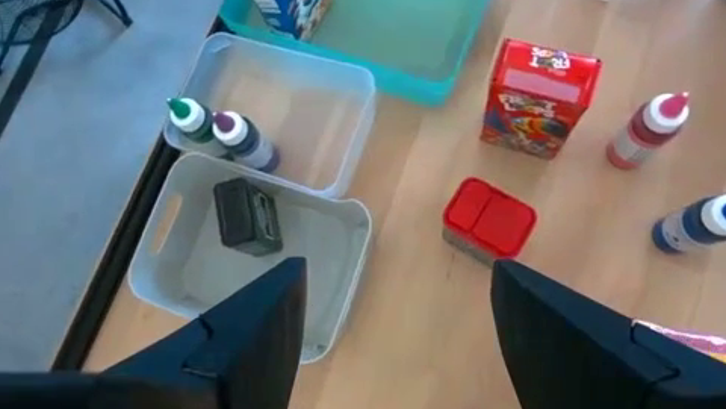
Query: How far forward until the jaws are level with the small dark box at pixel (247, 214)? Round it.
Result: around 29cm
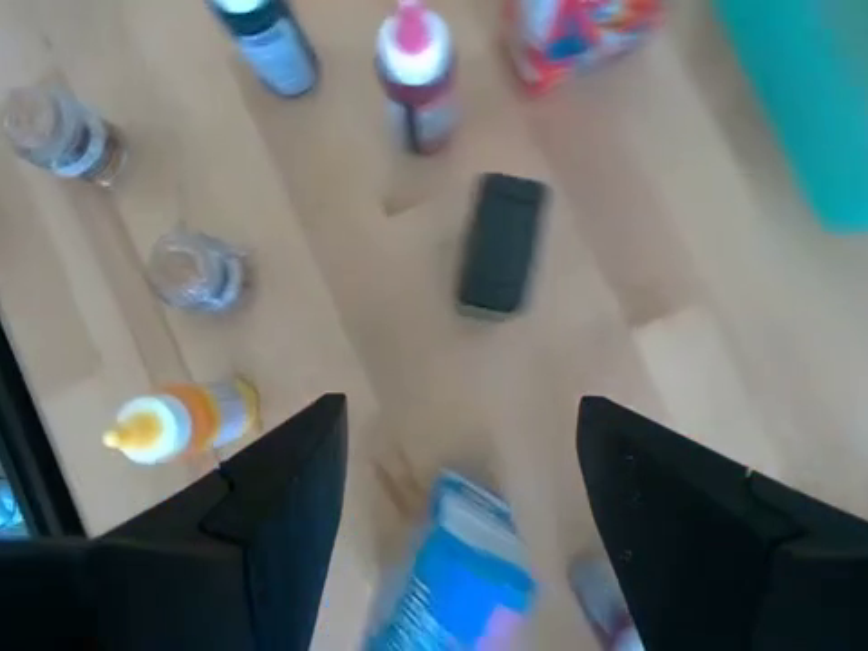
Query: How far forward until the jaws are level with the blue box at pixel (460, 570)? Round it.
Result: around 6cm
